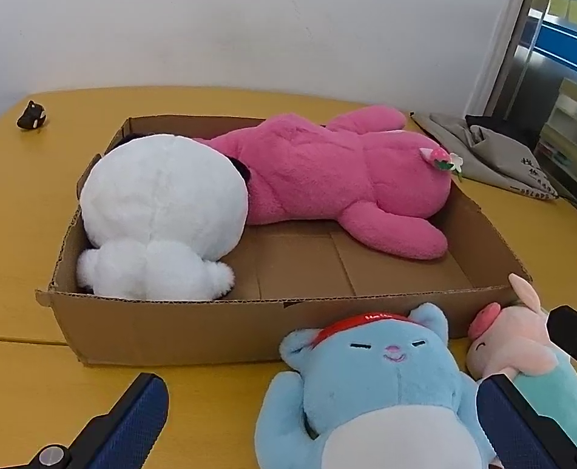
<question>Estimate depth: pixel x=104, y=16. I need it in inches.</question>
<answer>It's 28.7 in away.</answer>
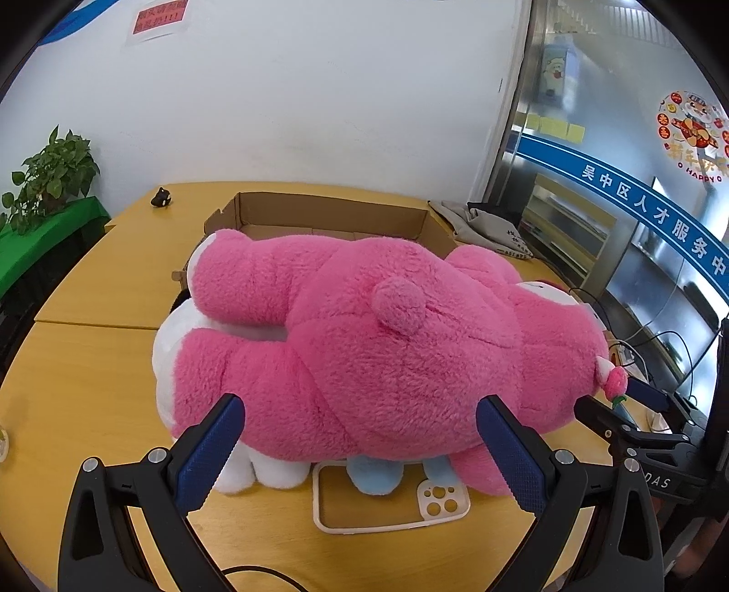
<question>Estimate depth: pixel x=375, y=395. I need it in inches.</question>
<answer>It's 4.8 in away.</answer>
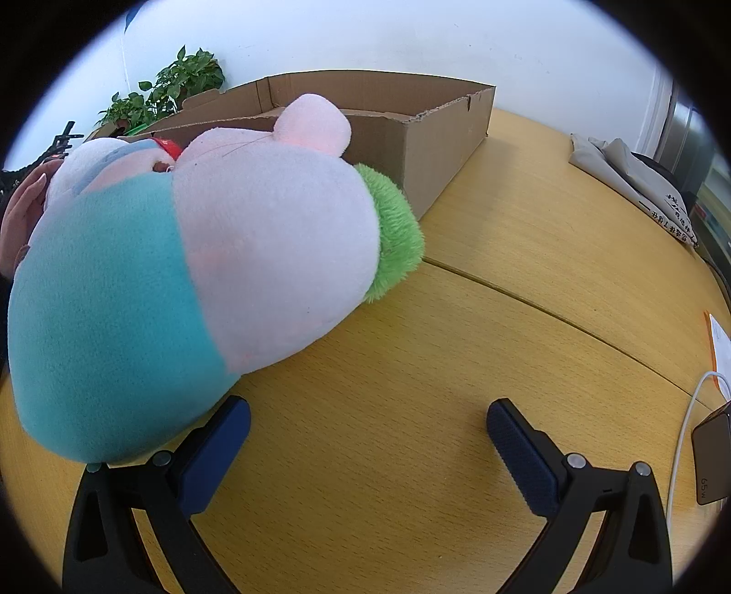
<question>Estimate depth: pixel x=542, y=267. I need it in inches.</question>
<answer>It's 6.5 in away.</answer>
